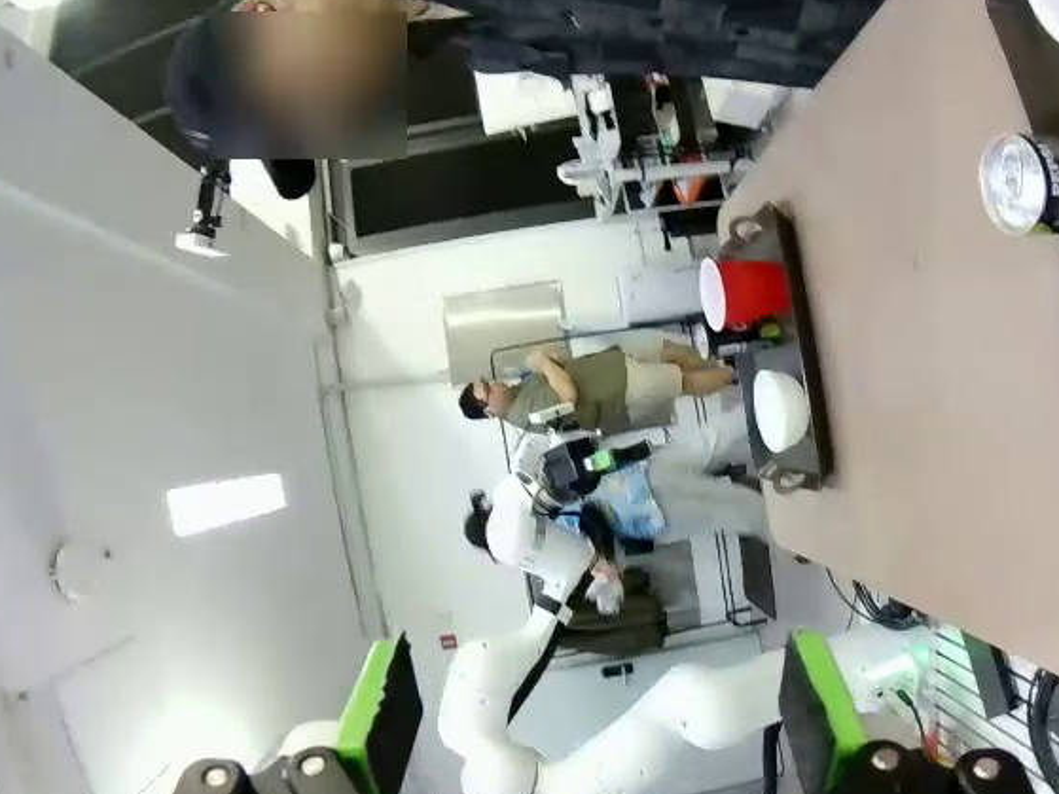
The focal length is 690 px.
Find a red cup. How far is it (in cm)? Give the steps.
Position in the image: (741, 290)
Opposite edges: (740, 262), (750, 322)
Size in the image = √((750 − 740)² + (322 − 262)²) = 61 px
Real size ≈ 8.0 cm
Depth = focal length × real size ÷ size in the image = 690 × 8.0 ÷ 61 = 90.5 cm
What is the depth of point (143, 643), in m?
1.95
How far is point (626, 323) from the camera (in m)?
4.08
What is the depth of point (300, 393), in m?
3.57
